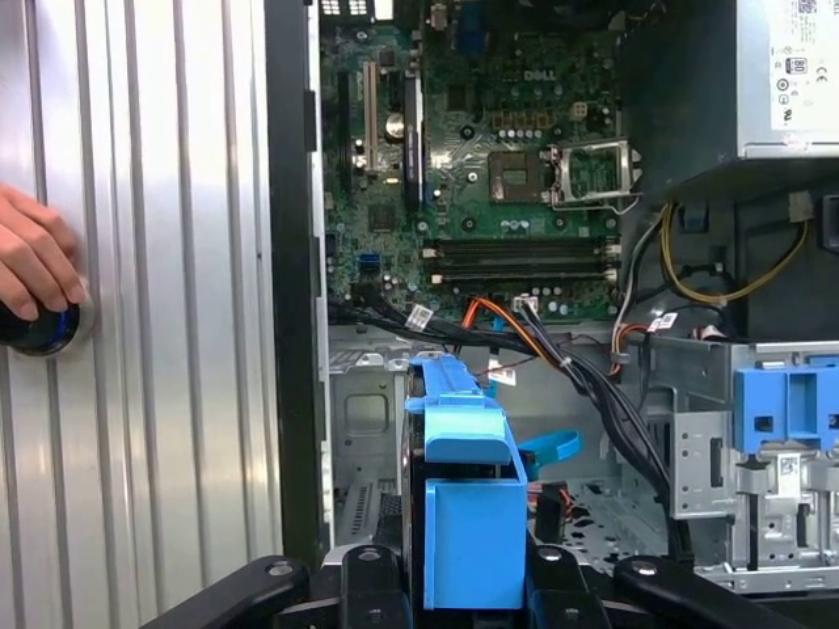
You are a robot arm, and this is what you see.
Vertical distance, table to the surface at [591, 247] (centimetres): 2
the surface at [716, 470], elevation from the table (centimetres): 16
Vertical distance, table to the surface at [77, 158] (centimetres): 0
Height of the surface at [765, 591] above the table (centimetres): 16
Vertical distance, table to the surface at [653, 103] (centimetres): 6
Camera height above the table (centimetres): 44
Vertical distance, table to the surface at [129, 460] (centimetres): 0
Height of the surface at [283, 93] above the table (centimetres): 17
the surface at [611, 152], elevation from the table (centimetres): 2
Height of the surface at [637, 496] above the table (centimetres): 4
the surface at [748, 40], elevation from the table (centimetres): 15
